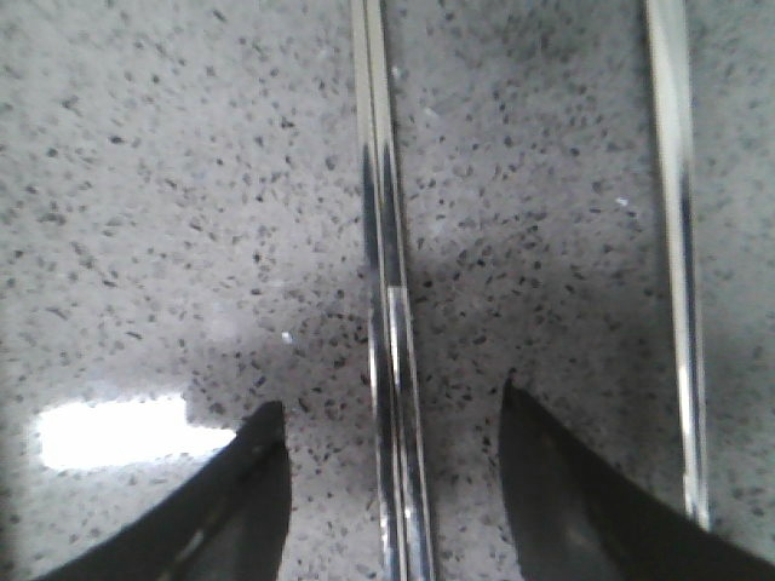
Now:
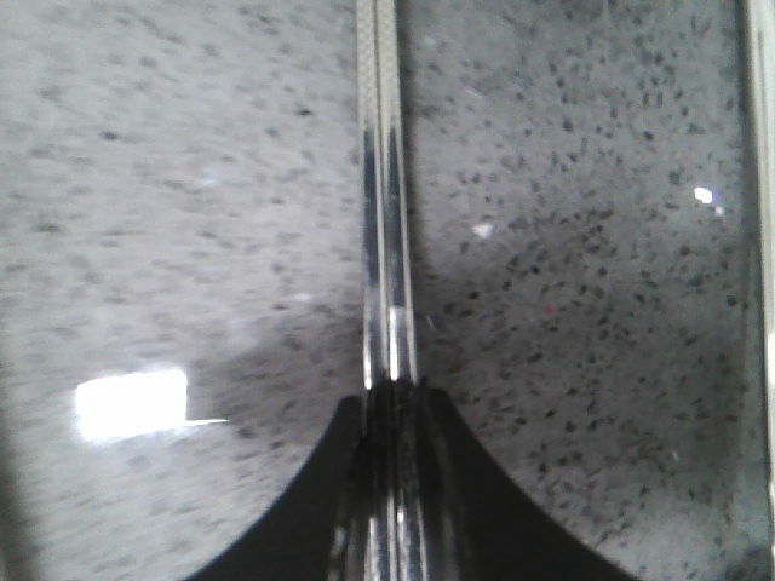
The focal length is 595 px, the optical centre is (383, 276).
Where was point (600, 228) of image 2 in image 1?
[535, 228]
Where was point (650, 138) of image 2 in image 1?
[577, 154]
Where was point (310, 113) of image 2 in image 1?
[293, 125]
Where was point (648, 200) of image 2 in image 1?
[575, 205]
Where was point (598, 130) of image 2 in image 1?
[534, 146]
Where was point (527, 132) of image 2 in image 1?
[475, 146]
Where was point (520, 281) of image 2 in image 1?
[468, 272]
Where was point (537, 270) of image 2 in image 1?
[482, 263]
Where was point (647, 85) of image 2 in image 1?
[573, 110]
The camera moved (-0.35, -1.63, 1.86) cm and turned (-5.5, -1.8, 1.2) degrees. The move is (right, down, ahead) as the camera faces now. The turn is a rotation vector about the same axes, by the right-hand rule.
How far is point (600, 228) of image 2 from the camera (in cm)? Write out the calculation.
Match in image 1: (535, 228)
Lens distortion: small
Without the rotation = (535, 228) rotated by (5.5, 1.8, -1.2) degrees = (556, 166)
Parallax in y = 166 - 228 = -62 px
Pixels from centre = 166 - 276 = -110 px
Depth = (focal length × move down - pixels from centre × move ahead) / parallax = (595 × (-1.63) - (-110) × 1.86) / (-62) = (-969.85 - (-204.6)) / (-62) = -765.25 / (-62) = 12.3 cm
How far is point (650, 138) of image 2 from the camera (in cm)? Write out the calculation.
Match in image 1: (577, 154)
Lens distortion: small
Without the rotation = (577, 154) rotated by (5.5, 1.8, -1.2) degrees = (600, 87)
Parallax in y = 87 - 138 = -51 px
Pixels from centre = 87 - 276 = -189 px
Depth = (focal length × move down - pixels from centre × move ahead) / parallax = (595 × (-1.63) - (-189) × 1.86) / (-51) = (-969.85 - (-351.54)) / (-51) = -618.31 / (-51) = 12.1 cm
